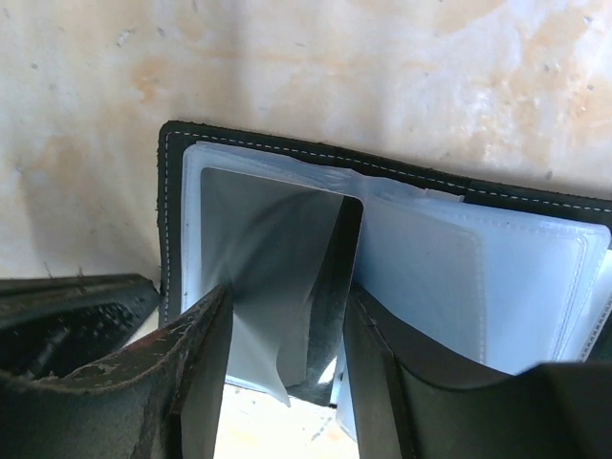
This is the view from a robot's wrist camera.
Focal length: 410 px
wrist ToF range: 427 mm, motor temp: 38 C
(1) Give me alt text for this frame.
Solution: Black gripper fingers over a black-edged holder with clear plastic sleeves on a mottled cream surface.
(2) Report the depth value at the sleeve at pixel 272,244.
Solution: 14.2 cm.
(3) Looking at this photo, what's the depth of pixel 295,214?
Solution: 13.7 cm.
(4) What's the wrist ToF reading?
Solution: The wrist ToF range reads 427 mm.
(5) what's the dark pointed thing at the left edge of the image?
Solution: It looks like a black, ribbed gripper finger.
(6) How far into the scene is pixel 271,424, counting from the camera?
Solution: 18.3 cm.
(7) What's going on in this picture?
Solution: A gripper with black fingers is reaching down to a dark flat piece on the left part of an open stitched holder with translucent plastic pockets, which lies on a cream and tan surface.
